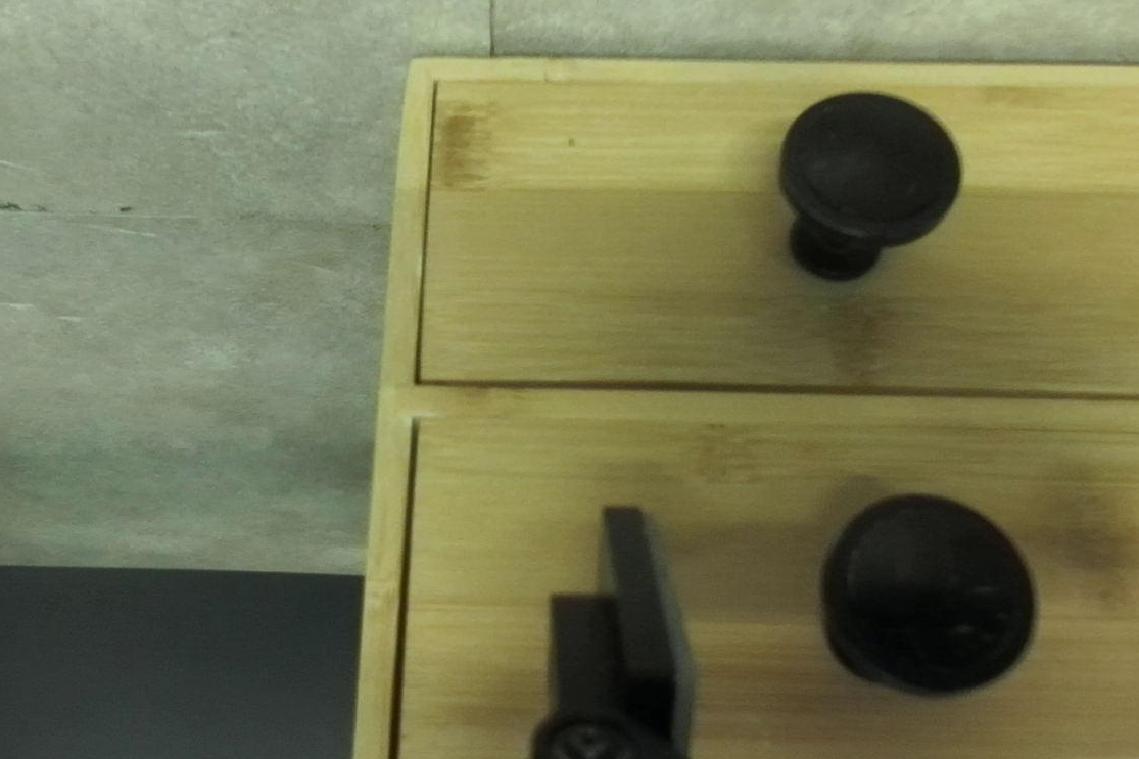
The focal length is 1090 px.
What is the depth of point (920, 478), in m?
0.189
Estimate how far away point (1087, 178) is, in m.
0.213
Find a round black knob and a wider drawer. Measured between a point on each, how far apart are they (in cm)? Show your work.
Round black knob: pixel (867, 148), depth ≈ 18.6 cm
Wider drawer: pixel (615, 279), depth ≈ 20.6 cm
Gap across the image ≈ 4.4 cm
Depth gap = 20.6 − 18.6 = 2.0 cm
Straight-line distance = √(gap across the image² + depth gap²) = √(4.4² + 2.0²) = 4.8 cm
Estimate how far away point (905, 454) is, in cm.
19.0
